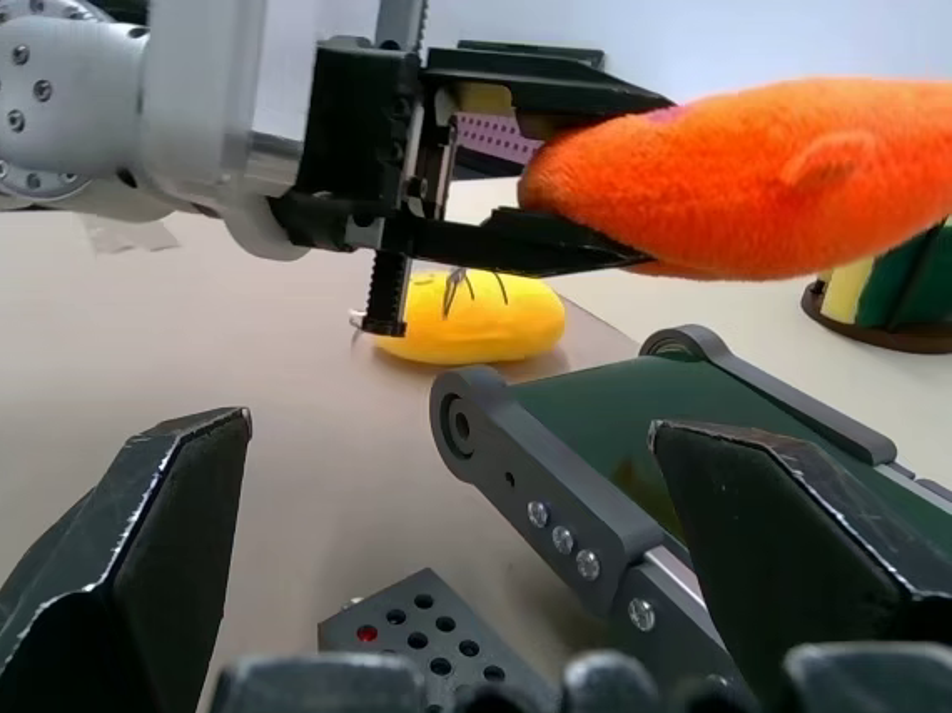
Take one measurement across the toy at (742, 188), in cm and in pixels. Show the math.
Actual size ≈ 3.9 cm
Opposite edges: (727, 93), (758, 279)
Size in pixels = √((758 − 727)² + (279 − 93)²) = 189 px
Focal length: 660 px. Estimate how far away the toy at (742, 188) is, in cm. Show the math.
Distance = focal length × actual size ÷ size in pixels = 660 × 3.9 ÷ 189 = 13.6 cm
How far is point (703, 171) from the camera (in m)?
0.130
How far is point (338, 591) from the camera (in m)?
0.225
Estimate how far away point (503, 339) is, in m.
0.346
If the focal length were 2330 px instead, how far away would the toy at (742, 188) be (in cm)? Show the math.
Distance = focal length × actual size ÷ size in pixels = 2330 × 3.9 ÷ 189 = 48.1 cm
